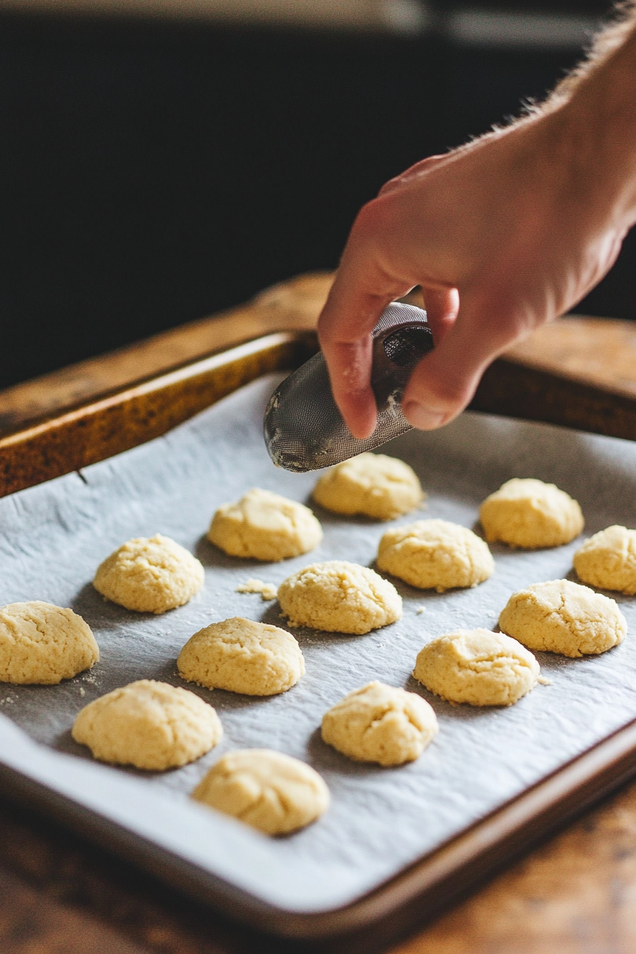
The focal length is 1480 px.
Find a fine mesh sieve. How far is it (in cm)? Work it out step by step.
Location: (318, 410)
Opposite edges: (274, 460), (428, 326)
Size in pixels = √((428 - 274)² + (460 - 326)²) = 204 px
Physical size ≈ 7.7 cm
Distance = focal length · physical size / size in pixels = 1480 · 7.7 / 204 = 55.9 cm
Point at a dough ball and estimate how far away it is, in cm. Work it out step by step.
Location: (149, 727)
Opposite edges: (72, 727), (221, 727)
Size in pixels = 221 - 72 = 149 px
Physical size ≈ 4.9 cm
Distance = focal length · physical size / size in pixels = 1480 · 4.9 / 149 = 48.7 cm
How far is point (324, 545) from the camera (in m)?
0.65
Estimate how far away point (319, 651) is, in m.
0.56
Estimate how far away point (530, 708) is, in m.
0.51
